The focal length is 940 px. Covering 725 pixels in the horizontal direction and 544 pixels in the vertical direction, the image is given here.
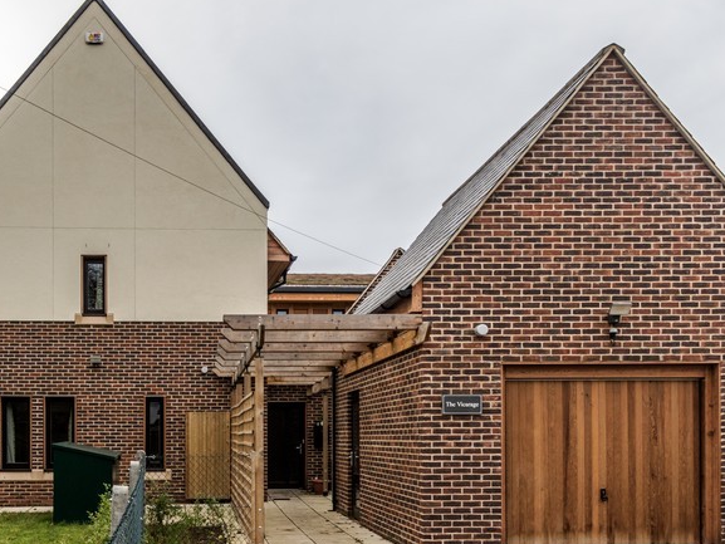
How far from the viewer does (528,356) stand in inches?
446

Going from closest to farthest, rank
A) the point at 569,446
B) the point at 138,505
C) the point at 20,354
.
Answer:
1. the point at 138,505
2. the point at 569,446
3. the point at 20,354

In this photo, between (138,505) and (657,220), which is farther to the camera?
(657,220)

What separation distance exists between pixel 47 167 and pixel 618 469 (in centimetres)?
1276

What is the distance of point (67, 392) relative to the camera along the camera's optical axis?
18.6 m

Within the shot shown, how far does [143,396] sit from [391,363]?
7.79 metres

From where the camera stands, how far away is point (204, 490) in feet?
62.5

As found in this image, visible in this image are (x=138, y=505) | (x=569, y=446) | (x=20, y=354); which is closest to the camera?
(x=138, y=505)

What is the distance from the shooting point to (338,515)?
1648 cm

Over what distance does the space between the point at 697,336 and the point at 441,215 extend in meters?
5.45

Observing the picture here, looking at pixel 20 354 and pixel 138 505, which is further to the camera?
pixel 20 354

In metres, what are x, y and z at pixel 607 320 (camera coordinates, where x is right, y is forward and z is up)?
(2.91, 11.42, -0.58)

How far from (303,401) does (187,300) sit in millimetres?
4533

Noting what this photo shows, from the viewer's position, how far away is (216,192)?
19149 mm

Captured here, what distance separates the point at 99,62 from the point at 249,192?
4.07 metres

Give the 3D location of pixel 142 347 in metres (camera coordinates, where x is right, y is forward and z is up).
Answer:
(-4.46, 18.88, -1.53)

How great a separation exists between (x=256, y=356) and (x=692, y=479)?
542 centimetres

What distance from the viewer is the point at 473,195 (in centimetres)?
1298

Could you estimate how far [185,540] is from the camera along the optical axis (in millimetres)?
12042

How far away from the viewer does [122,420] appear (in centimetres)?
1877

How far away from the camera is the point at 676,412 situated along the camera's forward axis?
1151 centimetres

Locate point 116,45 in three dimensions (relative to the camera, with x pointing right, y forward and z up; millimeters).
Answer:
(-5055, 19124, 4647)
